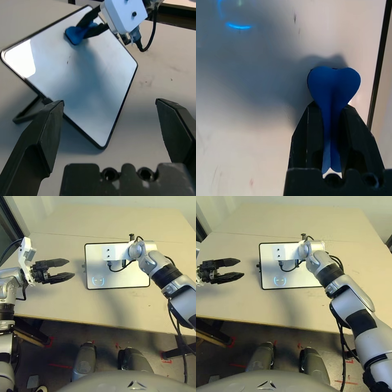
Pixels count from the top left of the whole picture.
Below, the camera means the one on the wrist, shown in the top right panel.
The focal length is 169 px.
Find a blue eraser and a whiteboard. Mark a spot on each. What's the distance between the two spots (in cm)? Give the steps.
Blue eraser: at (334, 84), depth: about 11.1 cm
Whiteboard: at (245, 100), depth: about 10.9 cm
Offset across the image: about 5.9 cm
Depth offset = 11.1 - 10.9 = 0.2 cm
Total distance = sqrt(offset across the image^2 + depth offset^2) = sqrt(5.9^2 + 0.2^2) = 5.9 cm
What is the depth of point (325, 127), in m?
0.11
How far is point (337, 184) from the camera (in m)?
0.06
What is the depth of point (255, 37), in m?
0.10
